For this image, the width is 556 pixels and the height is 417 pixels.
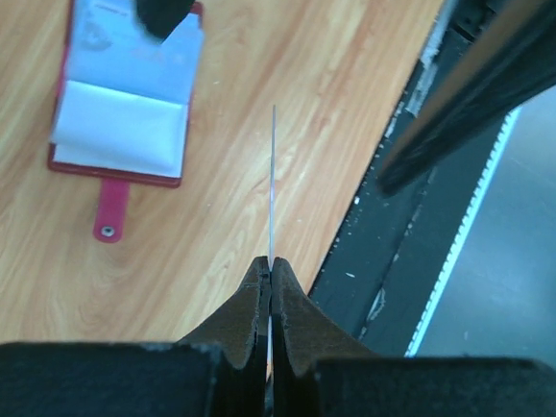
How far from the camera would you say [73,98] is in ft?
1.047

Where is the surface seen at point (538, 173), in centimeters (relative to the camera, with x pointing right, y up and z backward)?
(28.8, 3.9, -45.9)

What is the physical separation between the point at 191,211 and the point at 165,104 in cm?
9.1

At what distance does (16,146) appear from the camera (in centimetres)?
31.9

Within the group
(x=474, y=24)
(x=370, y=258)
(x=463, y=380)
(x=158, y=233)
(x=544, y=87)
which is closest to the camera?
(x=463, y=380)

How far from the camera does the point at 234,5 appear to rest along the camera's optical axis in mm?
369

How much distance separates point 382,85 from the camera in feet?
1.344

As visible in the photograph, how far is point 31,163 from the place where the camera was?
1.055 ft

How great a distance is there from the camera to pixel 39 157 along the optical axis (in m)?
0.324

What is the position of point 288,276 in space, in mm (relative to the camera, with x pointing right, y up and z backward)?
(3, -20, -122)

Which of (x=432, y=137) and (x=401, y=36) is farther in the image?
(x=401, y=36)

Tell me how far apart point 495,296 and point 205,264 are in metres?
0.311

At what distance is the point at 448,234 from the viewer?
0.422 m

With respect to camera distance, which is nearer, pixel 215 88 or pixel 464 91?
pixel 464 91

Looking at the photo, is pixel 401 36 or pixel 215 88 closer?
pixel 215 88

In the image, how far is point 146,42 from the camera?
335 mm

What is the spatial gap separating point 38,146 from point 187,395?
35.0 cm

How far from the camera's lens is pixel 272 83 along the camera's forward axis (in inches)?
14.88

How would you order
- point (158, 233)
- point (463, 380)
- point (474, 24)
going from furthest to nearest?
point (474, 24)
point (158, 233)
point (463, 380)

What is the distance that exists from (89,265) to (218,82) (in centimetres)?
18.9

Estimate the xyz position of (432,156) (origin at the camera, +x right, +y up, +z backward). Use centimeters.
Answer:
(3.3, 1.1, -8.9)

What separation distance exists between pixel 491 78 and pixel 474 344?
1.414 ft

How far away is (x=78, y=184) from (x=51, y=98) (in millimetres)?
71
